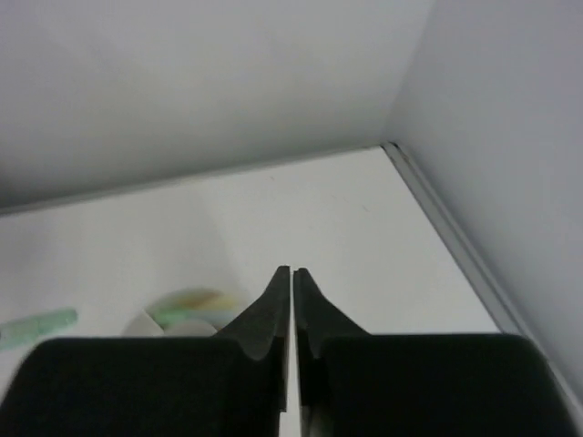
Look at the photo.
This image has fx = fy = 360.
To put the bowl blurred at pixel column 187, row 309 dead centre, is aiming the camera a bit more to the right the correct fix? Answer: no
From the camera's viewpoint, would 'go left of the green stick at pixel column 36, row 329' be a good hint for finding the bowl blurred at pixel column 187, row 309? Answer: no
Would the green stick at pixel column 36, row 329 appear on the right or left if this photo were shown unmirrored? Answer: left
